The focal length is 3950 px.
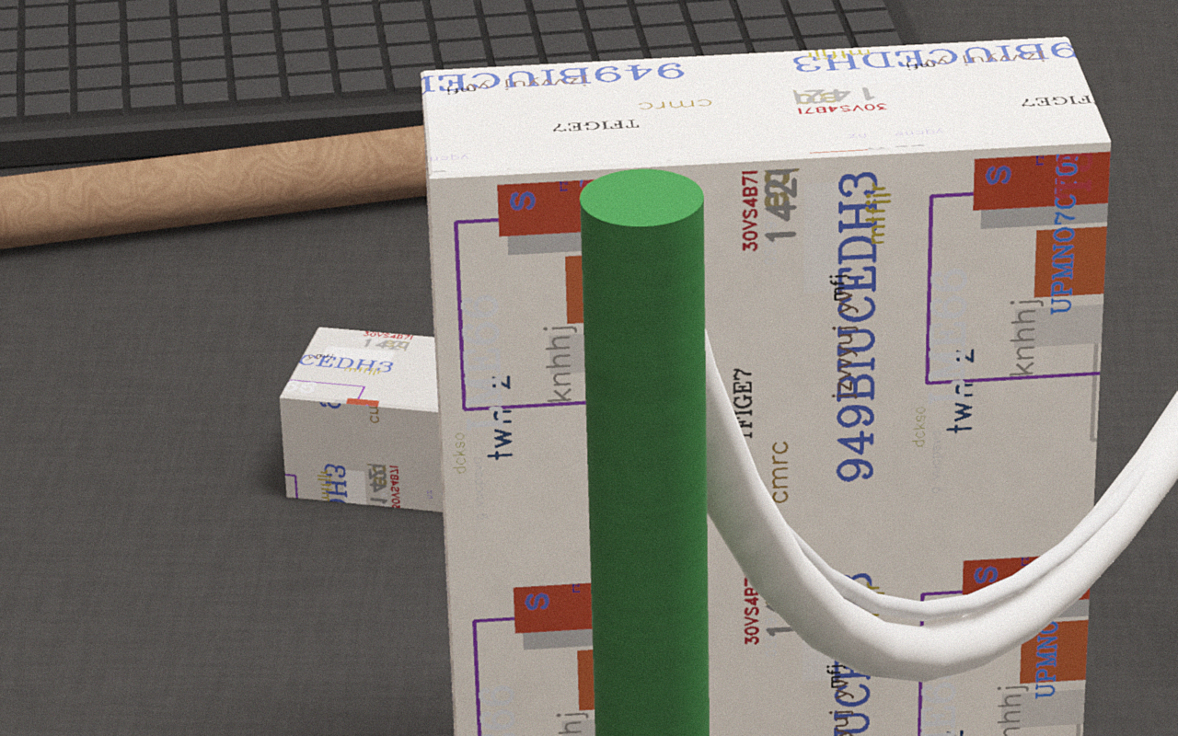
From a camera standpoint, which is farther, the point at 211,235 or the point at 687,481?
the point at 211,235

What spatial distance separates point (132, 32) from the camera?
4.831 feet

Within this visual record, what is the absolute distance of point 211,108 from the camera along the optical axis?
4.664 feet

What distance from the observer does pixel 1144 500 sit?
31.73 inches

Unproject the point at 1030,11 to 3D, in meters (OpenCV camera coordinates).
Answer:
(0.169, -0.136, 1.510)

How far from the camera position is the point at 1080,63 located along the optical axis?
1.469m

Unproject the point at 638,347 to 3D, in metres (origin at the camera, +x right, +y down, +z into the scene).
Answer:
(0.007, -0.003, 0.583)

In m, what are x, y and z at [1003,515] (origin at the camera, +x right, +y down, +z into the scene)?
(0.103, 0.037, 0.982)

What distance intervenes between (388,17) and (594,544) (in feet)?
2.921

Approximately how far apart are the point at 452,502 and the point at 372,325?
0.347 m

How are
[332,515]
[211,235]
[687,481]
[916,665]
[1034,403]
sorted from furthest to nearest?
[211,235] > [332,515] > [1034,403] > [916,665] > [687,481]

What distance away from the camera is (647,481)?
0.594 metres

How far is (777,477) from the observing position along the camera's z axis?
3.186ft

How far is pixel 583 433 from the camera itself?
3.153ft

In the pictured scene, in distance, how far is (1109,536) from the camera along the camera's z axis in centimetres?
79.3

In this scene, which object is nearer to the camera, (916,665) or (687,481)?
(687,481)

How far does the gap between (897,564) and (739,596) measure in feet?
0.132

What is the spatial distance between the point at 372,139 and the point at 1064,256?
0.470 metres

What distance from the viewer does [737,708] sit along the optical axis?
1.005m

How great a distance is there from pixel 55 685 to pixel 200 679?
41 mm

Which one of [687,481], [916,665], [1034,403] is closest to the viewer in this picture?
[687,481]

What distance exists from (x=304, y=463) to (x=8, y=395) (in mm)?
123
